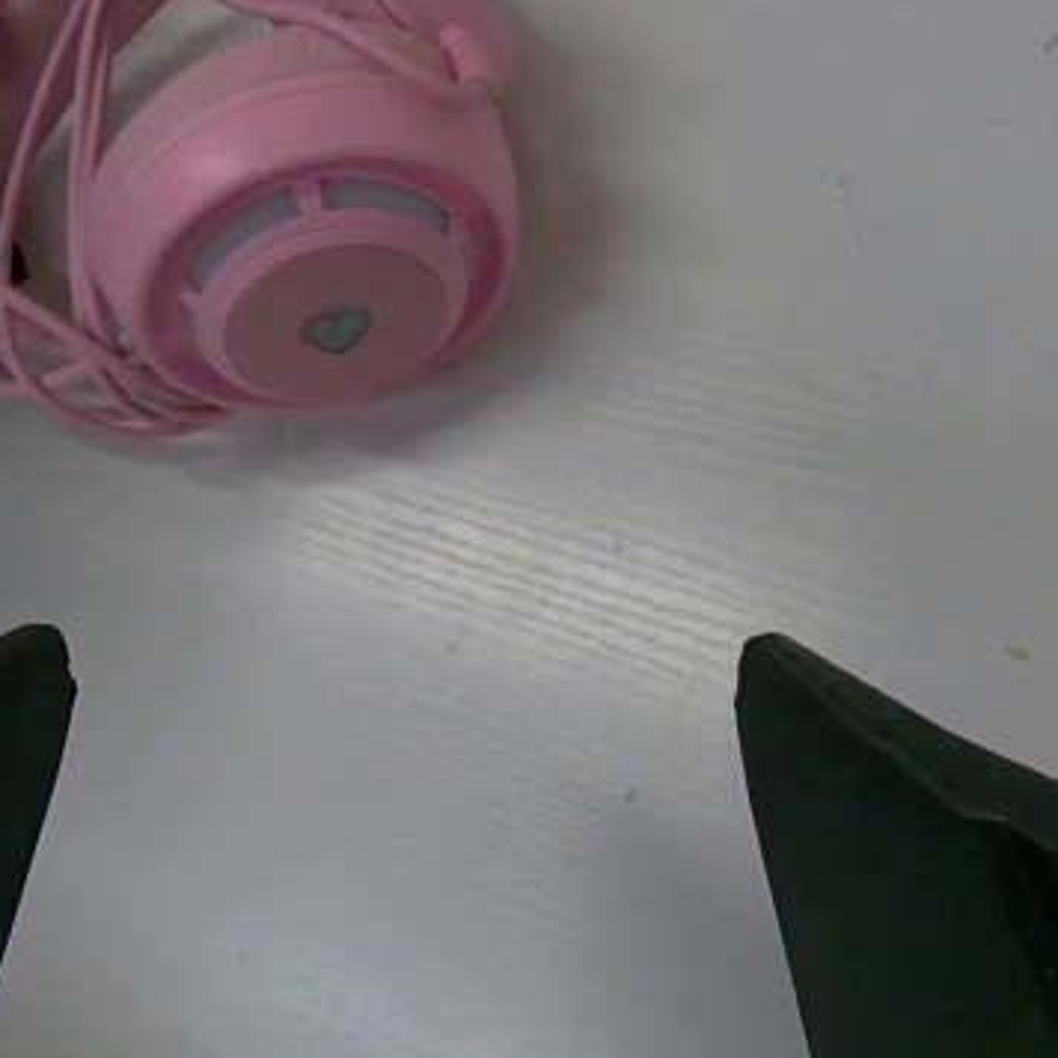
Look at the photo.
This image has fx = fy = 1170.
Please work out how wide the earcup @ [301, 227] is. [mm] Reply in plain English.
Edge to edge, the earcup @ [301, 227] spans 97 millimeters.
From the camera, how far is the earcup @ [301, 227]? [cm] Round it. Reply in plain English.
The earcup @ [301, 227] appears at a camera distance of 25 centimeters.
